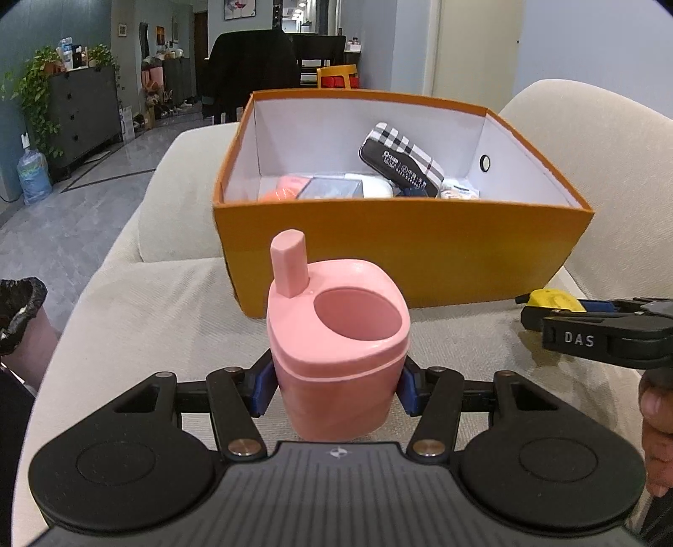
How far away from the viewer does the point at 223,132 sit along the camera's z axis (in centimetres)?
45.1

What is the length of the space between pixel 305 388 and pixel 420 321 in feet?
0.544

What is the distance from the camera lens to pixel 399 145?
0.325 m

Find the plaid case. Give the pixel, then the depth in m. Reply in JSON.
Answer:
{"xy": [402, 164], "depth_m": 0.326}

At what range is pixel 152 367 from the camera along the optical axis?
0.198 m

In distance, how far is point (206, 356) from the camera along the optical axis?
0.211 m

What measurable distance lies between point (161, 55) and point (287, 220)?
5683 millimetres

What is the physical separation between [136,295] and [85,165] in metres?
2.993

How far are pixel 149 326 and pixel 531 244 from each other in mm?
319

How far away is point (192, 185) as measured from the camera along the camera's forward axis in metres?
0.360

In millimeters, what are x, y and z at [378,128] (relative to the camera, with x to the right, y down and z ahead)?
(45, -172, 321)

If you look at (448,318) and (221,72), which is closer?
(448,318)

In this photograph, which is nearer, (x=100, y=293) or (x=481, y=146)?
(x=100, y=293)

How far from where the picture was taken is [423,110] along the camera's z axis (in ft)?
1.056

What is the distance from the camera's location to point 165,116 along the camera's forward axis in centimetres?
361.5

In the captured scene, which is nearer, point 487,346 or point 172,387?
point 172,387

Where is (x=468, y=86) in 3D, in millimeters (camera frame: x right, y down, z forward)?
(802, -1207, 1540)

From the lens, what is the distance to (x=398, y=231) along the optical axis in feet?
0.609
